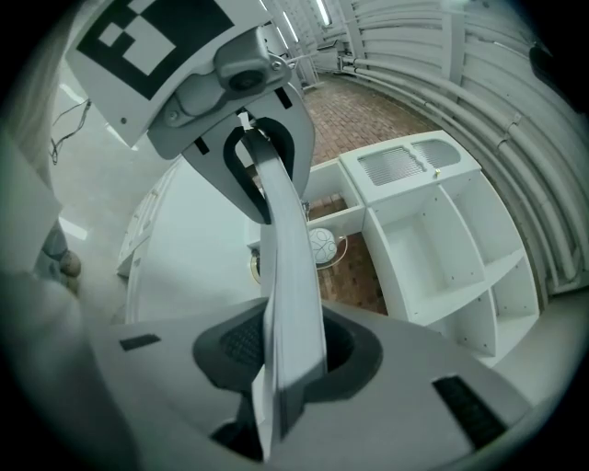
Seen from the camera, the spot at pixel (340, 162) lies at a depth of 565 millimetres.
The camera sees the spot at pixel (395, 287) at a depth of 350 millimetres.
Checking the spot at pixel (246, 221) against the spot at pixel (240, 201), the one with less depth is the spot at pixel (240, 201).
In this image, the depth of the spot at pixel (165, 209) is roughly 303 millimetres.
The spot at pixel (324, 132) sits 1191 millimetres from the camera.
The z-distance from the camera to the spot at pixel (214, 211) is 460 millimetres.
